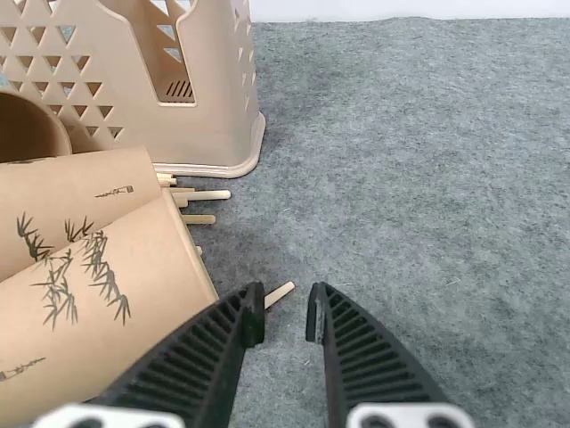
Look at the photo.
The point at [546, 109] is at a depth of 30.2 cm.
Of the point at [5, 33] and the point at [321, 111], the more distant from the viewpoint is the point at [321, 111].
Along the camera's viewing axis, the point at [555, 334] is 19.2 cm out.
Of the point at [238, 173] and the point at [205, 71], the one with the larger depth is the point at [238, 173].
The point at [103, 36] appears at a camera distance of 19.7 cm.
